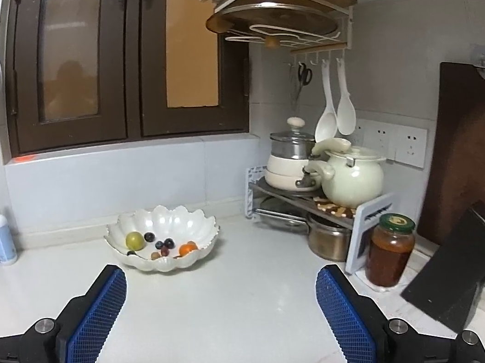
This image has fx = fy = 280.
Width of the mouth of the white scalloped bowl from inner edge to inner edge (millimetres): 264
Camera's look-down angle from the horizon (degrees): 16
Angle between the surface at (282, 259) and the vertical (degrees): 90
